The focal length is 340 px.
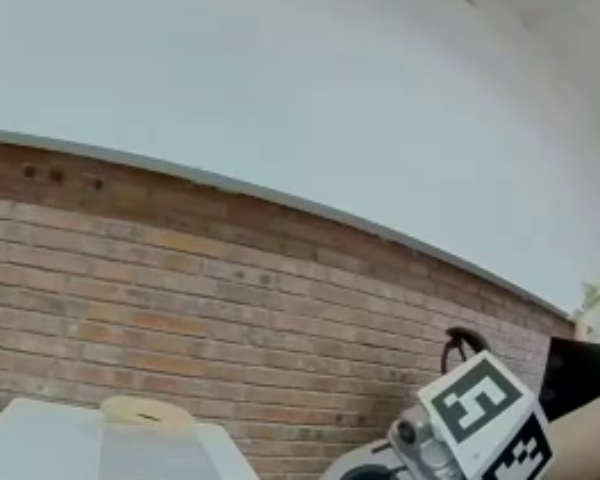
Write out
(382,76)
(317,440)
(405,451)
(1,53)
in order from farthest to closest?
(382,76) → (317,440) → (1,53) → (405,451)

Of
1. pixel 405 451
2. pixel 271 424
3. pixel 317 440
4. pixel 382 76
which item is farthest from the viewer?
pixel 382 76

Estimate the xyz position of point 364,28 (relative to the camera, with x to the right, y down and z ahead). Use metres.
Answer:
(0.262, -0.722, 1.210)

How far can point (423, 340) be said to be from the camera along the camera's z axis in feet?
4.570

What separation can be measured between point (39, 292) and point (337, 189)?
87.6 cm

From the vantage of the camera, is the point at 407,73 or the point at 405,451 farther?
the point at 407,73

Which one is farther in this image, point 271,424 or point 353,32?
point 353,32

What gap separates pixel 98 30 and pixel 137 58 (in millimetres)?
129

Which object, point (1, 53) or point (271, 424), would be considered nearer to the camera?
point (1, 53)

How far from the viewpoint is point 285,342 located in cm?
106.3

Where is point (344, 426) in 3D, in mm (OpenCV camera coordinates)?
(194, 641, 1165)

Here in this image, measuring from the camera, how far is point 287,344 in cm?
106.6

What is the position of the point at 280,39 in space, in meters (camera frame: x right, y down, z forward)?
(-0.022, -0.591, 1.016)

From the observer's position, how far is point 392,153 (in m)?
1.186

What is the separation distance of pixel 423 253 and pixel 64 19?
1.401 meters

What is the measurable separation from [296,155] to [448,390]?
2.673 ft

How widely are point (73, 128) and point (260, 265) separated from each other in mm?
637

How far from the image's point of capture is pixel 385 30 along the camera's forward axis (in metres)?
1.264

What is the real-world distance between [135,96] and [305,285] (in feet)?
2.406

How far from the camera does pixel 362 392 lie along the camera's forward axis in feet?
3.983

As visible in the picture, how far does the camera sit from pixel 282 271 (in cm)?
108.1

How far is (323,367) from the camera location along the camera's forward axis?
1132mm

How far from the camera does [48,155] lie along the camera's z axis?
751mm
